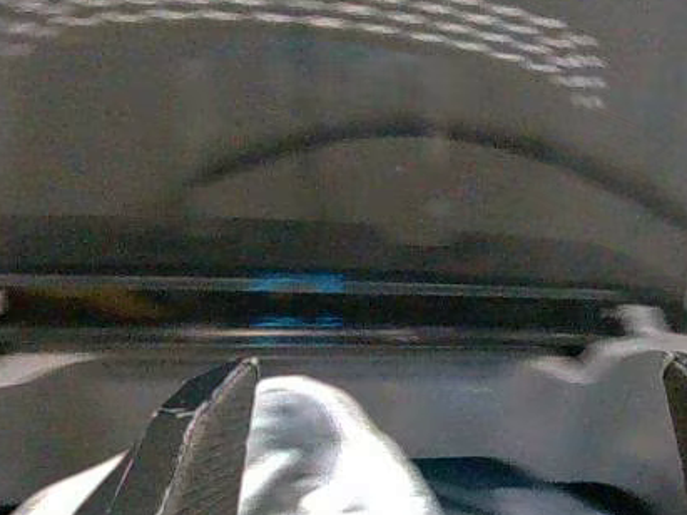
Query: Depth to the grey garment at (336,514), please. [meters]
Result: Roughly 0.266 m from the viewpoint.
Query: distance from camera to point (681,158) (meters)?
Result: About 0.348 m from the camera.
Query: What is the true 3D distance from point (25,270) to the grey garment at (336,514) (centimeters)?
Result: About 17.4 cm.
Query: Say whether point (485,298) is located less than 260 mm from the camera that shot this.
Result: no
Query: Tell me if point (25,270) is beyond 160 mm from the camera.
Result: yes
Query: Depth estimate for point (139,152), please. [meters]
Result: It's about 0.308 m away.
